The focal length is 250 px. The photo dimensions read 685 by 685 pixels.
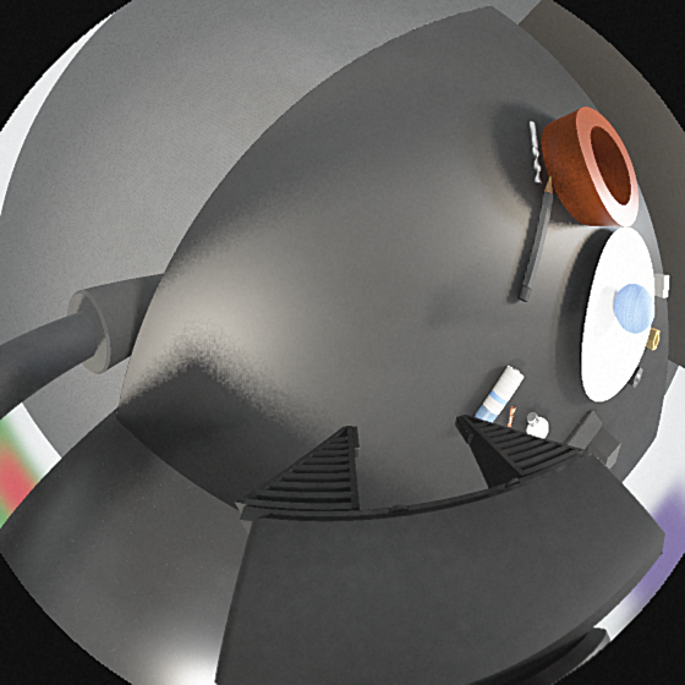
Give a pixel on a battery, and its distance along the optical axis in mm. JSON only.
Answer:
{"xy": [499, 394], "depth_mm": 181}

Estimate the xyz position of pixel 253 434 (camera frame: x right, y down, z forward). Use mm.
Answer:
(-81, 85, 209)

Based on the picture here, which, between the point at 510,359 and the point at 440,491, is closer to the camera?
the point at 510,359

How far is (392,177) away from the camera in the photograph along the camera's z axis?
0.143 metres

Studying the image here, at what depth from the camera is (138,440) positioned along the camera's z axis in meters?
0.221

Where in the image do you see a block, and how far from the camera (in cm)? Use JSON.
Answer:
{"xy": [601, 445], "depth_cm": 21.0}

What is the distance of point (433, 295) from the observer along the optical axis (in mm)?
170

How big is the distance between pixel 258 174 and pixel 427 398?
21.7cm

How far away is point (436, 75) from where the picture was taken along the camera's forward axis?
0.354 ft

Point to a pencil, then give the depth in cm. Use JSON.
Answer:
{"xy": [537, 244], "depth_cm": 14.7}

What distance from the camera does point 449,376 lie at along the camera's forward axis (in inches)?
7.50

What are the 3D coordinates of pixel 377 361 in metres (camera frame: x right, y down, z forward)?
(0.026, 0.014, 0.186)

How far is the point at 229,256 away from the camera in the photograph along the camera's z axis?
0.159m

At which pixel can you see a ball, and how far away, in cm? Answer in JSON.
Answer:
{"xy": [622, 313], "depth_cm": 14.3}

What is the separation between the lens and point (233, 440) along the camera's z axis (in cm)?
21.2

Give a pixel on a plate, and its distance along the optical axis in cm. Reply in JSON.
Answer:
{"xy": [606, 329], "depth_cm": 17.3}

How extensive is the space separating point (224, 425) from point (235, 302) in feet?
0.381

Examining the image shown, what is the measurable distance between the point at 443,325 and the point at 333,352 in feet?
0.279

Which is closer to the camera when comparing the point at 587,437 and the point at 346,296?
the point at 346,296

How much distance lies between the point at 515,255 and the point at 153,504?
42.7 centimetres

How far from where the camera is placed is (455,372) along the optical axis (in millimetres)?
190

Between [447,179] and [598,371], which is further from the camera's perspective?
[598,371]

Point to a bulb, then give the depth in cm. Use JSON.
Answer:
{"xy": [537, 425], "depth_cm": 19.1}
